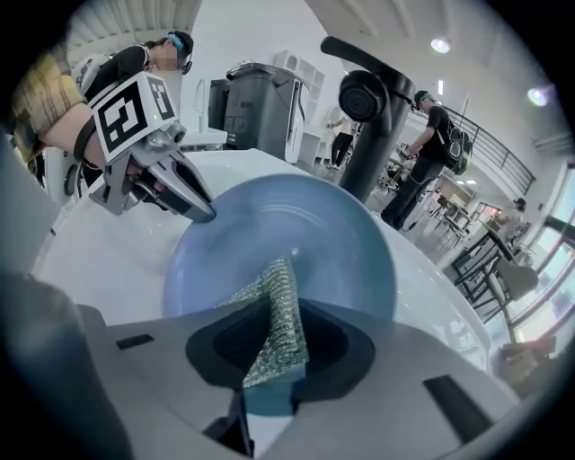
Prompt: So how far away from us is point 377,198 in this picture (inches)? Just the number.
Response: 80.7

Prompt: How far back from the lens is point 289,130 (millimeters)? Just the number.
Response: 1009

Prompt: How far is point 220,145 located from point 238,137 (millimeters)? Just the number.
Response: 518

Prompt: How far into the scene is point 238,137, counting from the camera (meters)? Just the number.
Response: 0.935

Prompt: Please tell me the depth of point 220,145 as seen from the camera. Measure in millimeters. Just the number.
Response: 558

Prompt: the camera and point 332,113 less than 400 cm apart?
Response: yes

